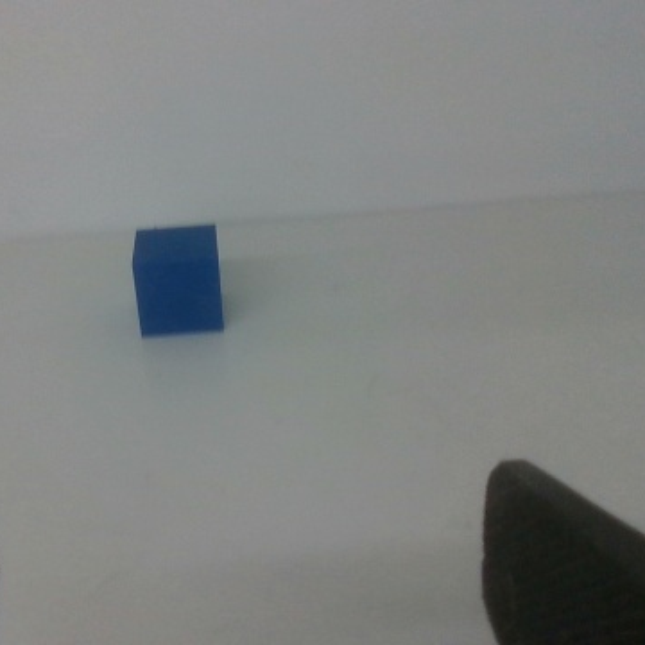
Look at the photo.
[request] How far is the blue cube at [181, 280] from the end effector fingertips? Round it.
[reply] 36 cm
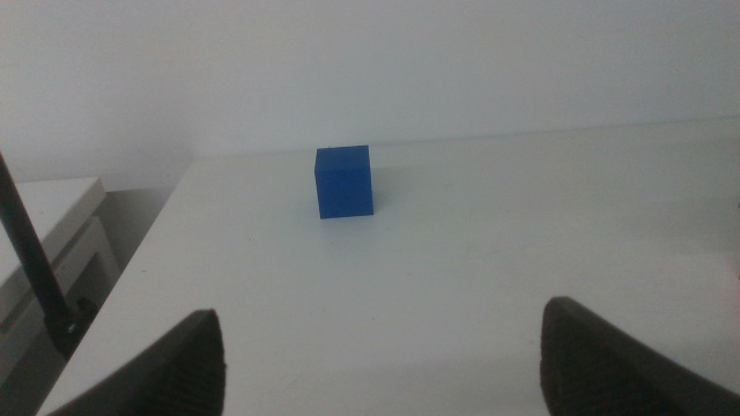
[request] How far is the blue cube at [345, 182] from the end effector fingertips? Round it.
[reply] 36 cm
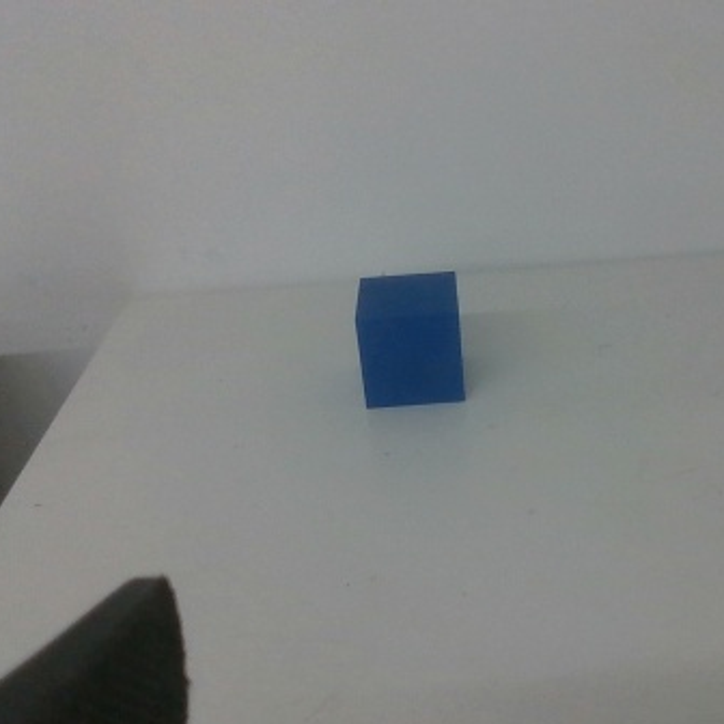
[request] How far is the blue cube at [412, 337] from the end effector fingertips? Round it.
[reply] 36 cm
